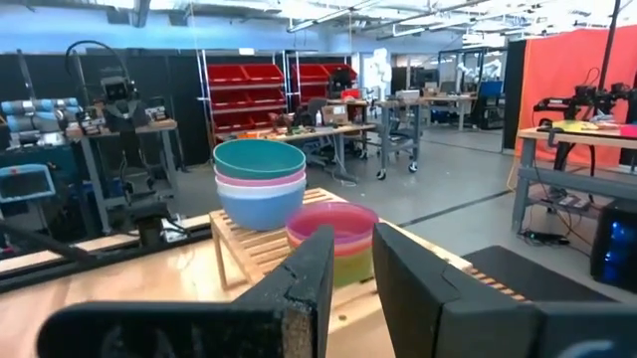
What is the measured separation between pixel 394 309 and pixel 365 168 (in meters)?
4.50

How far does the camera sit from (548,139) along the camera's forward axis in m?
2.24

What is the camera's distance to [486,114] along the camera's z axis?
668.0 cm

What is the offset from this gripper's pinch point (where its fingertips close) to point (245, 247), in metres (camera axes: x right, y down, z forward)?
(-0.121, 0.080, 0.372)

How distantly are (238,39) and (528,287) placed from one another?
17.085 feet

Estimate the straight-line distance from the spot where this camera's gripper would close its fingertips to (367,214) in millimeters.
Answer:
315

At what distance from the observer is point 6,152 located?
210.4cm

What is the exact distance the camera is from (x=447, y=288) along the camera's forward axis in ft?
0.20

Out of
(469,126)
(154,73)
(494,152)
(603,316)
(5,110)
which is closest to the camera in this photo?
(603,316)

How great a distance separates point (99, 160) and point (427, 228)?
2821 mm

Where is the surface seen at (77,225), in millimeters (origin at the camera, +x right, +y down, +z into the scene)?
(-1973, 359, 2594)

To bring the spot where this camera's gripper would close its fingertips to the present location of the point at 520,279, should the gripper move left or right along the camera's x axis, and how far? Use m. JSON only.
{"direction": "right", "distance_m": 1.225}

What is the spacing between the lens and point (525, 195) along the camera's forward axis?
2.52 metres

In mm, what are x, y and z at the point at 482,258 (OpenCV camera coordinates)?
(1136, 537, 2233)

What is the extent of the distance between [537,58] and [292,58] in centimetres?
337.8

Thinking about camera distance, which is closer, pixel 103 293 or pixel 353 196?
pixel 103 293

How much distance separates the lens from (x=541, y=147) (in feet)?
8.91

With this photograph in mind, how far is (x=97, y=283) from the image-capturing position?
696mm

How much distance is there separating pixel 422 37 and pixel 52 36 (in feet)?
19.75

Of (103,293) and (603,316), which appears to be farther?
(103,293)

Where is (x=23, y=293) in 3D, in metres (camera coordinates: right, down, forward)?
(-0.625, 0.238, 0.673)

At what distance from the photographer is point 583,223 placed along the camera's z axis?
231.6cm

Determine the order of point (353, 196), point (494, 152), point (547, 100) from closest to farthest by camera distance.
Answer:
point (547, 100) < point (353, 196) < point (494, 152)

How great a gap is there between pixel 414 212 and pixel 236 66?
3211mm

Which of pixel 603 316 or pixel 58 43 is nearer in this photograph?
pixel 603 316

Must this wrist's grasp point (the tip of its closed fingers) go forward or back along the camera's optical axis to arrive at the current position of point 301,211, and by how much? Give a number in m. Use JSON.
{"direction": "forward", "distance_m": 0.333}

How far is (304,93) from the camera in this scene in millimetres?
5104
